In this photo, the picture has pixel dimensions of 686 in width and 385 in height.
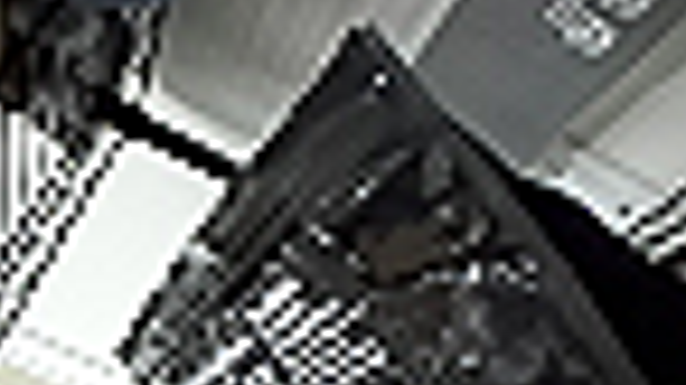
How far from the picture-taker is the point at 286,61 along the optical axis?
74.6cm

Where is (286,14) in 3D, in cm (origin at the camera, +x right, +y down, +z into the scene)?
(-4.6, -14.6, 70.9)

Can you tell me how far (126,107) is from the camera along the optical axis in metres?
0.77

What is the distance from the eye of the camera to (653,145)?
658 millimetres

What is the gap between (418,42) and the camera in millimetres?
669

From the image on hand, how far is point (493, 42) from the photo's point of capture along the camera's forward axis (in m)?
0.60

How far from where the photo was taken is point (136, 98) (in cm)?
82.3

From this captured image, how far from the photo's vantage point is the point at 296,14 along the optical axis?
705mm

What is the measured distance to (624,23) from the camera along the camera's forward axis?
0.54m

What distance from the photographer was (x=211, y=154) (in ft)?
2.58
